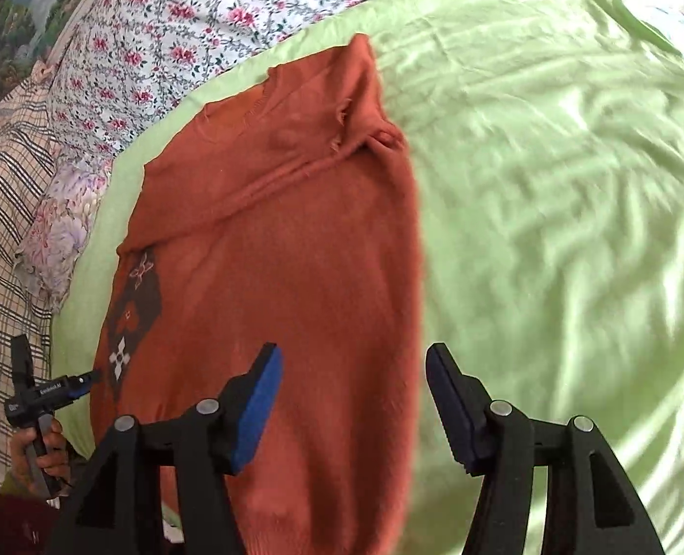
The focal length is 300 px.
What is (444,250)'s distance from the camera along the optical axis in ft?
0.556

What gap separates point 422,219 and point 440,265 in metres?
0.037

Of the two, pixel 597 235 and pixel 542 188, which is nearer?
pixel 597 235

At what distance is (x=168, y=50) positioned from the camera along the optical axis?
382mm

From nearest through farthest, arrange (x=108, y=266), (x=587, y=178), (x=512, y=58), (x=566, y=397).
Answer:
(x=566, y=397), (x=587, y=178), (x=512, y=58), (x=108, y=266)

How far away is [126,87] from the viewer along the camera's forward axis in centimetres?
42.4

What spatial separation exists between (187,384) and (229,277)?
10.2 centimetres

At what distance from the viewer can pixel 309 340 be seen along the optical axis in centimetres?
18.5

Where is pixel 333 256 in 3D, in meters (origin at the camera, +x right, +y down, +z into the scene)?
(-0.006, -0.014, 0.203)

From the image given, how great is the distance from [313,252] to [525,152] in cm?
16.9

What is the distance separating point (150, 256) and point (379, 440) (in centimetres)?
35.3

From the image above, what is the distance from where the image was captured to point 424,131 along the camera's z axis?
21.9cm

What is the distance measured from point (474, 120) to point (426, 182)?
0.239 ft

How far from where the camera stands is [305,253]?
219 millimetres

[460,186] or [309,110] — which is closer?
[460,186]

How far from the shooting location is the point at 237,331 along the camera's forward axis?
0.220 meters

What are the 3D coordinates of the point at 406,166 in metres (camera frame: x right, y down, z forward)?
(0.046, -0.081, 0.203)

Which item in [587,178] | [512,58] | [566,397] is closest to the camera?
[566,397]

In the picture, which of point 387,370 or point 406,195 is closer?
point 387,370

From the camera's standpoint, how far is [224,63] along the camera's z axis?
43.9cm

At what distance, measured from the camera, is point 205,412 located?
7.2 cm

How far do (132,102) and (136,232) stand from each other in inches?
15.17

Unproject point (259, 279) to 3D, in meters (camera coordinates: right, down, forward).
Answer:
(-0.065, 0.002, 0.233)
